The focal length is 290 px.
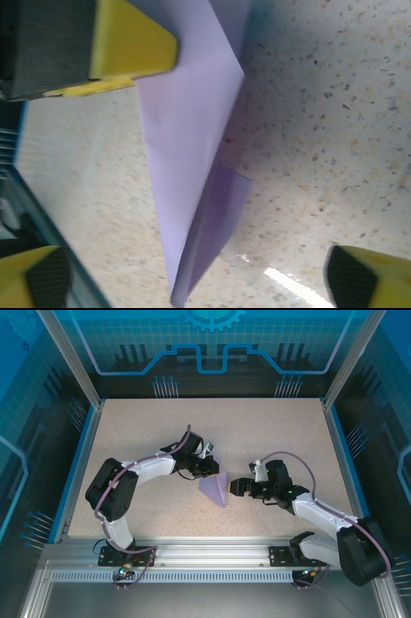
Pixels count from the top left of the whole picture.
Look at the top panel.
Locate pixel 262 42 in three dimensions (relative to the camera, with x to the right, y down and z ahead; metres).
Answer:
(0.037, -0.073, 0.192)

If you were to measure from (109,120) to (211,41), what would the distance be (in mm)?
231

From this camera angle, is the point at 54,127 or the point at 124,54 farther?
the point at 54,127

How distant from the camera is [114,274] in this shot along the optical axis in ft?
0.942

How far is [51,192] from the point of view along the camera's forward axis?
17.36 inches

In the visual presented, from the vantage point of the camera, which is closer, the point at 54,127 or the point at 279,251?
the point at 279,251

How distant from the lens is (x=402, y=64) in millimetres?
136

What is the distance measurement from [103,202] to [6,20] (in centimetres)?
23.4

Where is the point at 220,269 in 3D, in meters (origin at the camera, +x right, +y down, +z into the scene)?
(0.010, 0.078, 0.196)

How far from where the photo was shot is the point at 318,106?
16.2cm

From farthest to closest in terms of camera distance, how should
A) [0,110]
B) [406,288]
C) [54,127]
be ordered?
[0,110] > [54,127] > [406,288]

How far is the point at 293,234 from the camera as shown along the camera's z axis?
164 millimetres

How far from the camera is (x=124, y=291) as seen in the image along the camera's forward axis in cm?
27.2

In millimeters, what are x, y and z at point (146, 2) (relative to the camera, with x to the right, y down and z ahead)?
(-28, -72, 136)

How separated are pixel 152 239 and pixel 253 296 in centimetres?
10.6

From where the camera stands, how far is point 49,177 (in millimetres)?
454

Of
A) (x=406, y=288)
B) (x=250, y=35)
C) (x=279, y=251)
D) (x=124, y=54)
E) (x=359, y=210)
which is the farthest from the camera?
(x=250, y=35)

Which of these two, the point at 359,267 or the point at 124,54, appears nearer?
the point at 359,267

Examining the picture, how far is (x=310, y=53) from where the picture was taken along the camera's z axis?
0.550 ft

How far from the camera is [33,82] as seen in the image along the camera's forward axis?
0.374ft

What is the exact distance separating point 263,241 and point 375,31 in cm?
12.7

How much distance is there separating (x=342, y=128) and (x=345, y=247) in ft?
0.267

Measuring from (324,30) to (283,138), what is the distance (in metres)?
0.063
